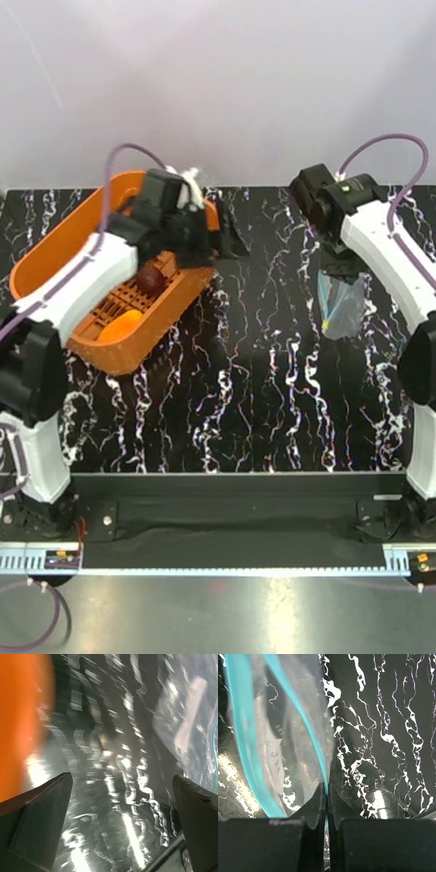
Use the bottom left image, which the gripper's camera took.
Q: In this image, how far are the gripper's fingertips from the bag at pixel (200,714) in millimeters?
A: ~410 mm.
